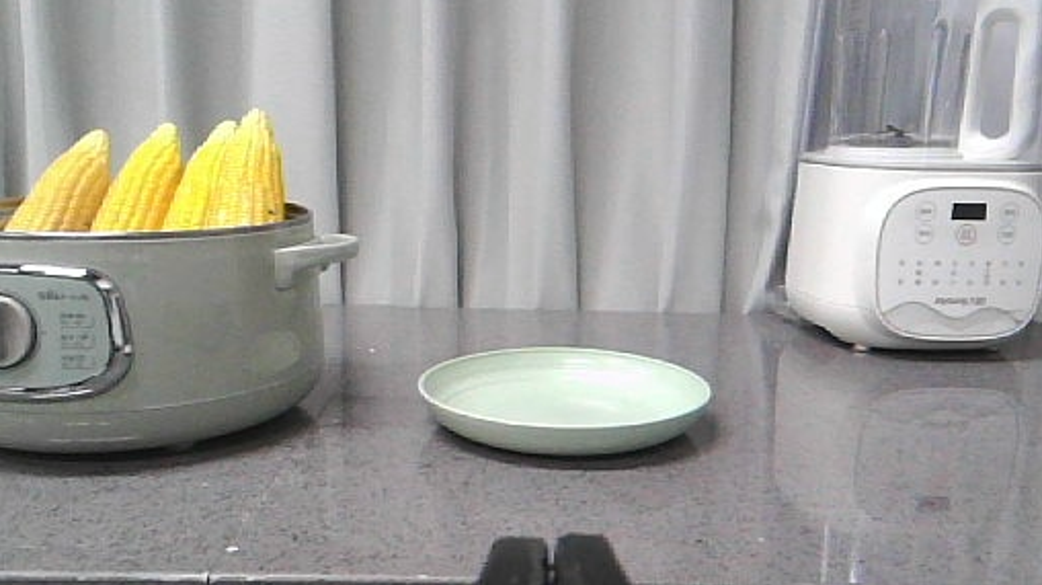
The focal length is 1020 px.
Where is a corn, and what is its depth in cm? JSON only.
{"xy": [64, 200], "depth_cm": 69.6}
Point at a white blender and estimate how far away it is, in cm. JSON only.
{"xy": [915, 251], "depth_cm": 87.1}
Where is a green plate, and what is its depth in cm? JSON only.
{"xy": [542, 399], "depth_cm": 72.7}
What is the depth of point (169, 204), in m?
0.725
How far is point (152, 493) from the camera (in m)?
0.562
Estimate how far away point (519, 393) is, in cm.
73.6
